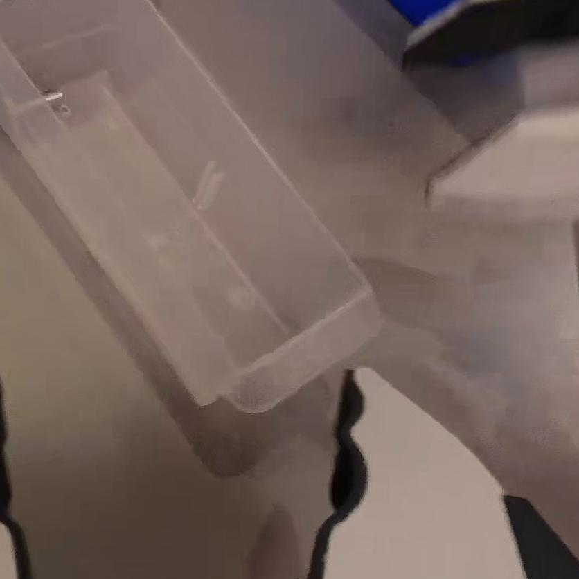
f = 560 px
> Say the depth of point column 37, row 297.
Roughly 17.8 centimetres
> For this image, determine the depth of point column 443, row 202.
Roughly 14.8 centimetres
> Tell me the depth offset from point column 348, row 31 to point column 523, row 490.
Roughly -8.9 centimetres
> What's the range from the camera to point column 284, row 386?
Roughly 16.6 centimetres
